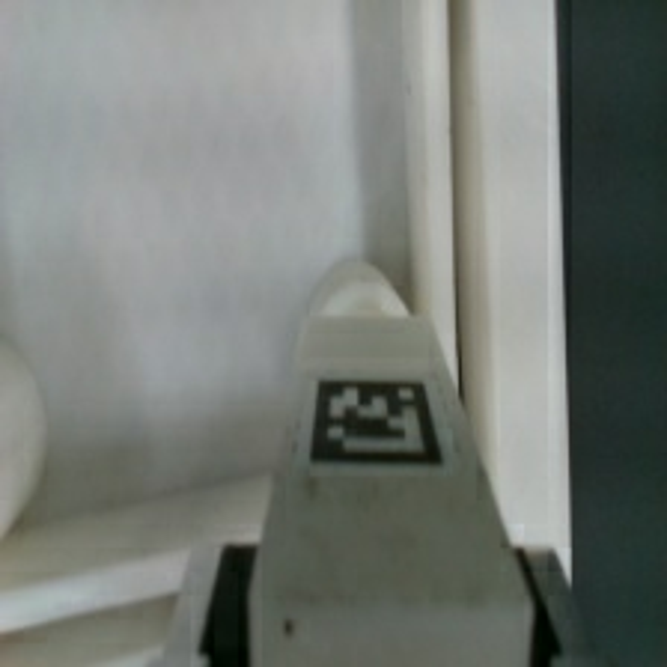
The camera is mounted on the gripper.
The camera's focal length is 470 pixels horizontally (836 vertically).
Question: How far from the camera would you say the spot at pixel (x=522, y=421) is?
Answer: 132 millimeters.

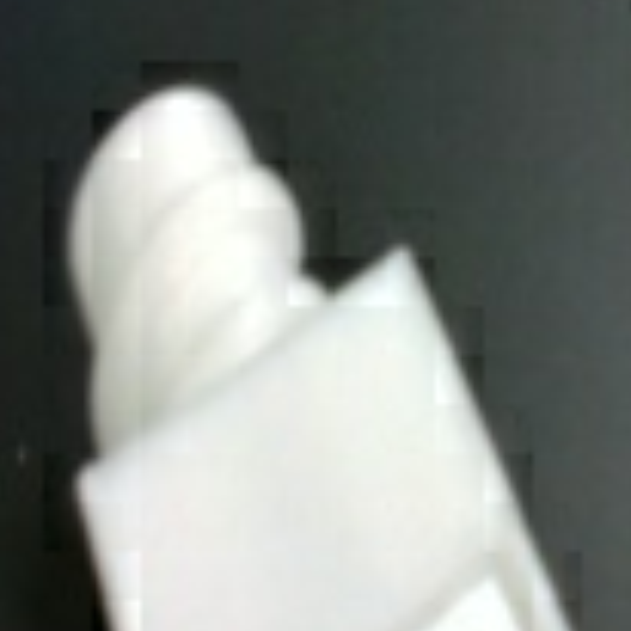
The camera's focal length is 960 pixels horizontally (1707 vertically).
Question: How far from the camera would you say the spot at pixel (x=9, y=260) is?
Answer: 128 millimeters.

